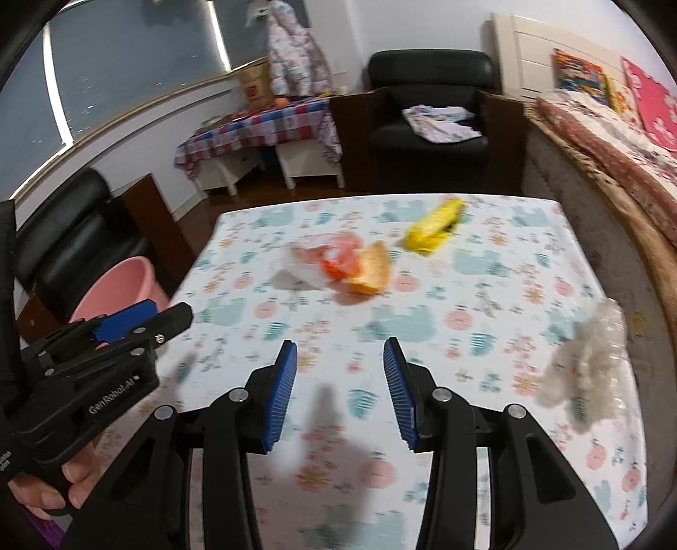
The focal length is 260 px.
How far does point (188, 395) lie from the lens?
7.64 inches

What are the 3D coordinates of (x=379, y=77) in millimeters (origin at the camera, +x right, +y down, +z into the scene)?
(249, -1257, 1253)

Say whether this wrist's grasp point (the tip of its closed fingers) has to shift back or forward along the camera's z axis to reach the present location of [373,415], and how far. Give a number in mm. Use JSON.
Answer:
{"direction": "forward", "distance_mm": 34}

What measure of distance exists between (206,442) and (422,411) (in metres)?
0.064

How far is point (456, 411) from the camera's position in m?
0.066

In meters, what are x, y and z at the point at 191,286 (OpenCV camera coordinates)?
(-0.189, 0.010, 0.294)

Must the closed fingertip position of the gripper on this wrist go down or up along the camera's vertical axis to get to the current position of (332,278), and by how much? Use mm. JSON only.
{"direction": "up", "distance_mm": 37}

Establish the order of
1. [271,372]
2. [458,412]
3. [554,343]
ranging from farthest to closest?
[554,343]
[271,372]
[458,412]

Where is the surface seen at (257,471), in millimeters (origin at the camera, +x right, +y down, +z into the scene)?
(-59, 138, 142)

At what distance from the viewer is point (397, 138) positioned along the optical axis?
1.040 m

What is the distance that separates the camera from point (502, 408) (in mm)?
141

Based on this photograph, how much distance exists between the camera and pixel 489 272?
0.230 metres

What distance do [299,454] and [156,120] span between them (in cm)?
214.6

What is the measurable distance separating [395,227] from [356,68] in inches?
67.04

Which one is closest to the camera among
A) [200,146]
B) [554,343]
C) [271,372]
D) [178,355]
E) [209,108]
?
[271,372]

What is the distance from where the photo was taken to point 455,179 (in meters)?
1.070

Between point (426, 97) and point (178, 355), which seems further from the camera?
point (426, 97)

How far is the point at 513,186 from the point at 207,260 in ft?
4.147

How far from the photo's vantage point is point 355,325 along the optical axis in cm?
22.2

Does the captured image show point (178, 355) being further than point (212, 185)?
No

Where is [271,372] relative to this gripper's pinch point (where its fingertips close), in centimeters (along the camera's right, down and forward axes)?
(-2.7, -0.1, -3.6)

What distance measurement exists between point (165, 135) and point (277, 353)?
81.31 inches

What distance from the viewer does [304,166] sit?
4.777 ft

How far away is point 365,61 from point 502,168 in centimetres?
117.2

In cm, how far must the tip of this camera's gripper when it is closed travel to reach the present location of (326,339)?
9.0

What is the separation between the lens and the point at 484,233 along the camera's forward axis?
268 millimetres

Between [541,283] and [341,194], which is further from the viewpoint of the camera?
[341,194]
